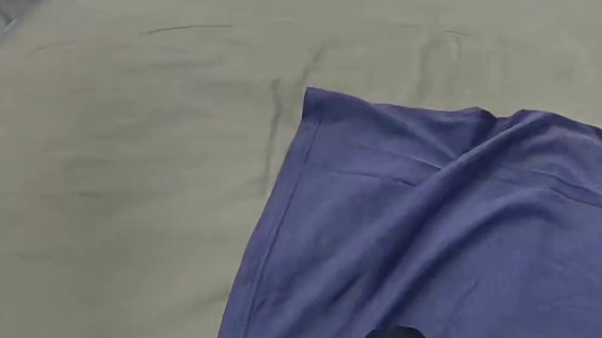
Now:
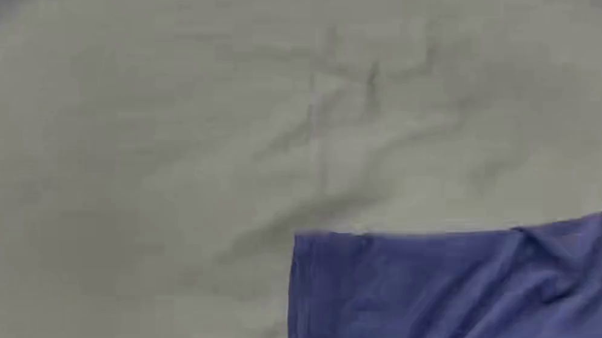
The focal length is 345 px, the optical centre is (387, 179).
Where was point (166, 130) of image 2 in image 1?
[117, 157]
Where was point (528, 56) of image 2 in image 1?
[546, 77]
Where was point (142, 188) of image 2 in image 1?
[82, 222]
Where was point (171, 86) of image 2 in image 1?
[133, 107]
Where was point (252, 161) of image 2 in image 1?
[194, 199]
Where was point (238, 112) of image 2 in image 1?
[192, 139]
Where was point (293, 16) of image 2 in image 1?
[279, 30]
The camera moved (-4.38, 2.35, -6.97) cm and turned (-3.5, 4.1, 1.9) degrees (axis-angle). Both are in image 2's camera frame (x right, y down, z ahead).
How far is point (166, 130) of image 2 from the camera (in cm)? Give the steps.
Match in image 1: (117, 157)
Lens distortion: too large to triangulate
Estimated depth: about 31.0 cm
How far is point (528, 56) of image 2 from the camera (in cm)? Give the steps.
Match in image 1: (546, 77)
Lens distortion: too large to triangulate
Estimated depth: about 51.6 cm
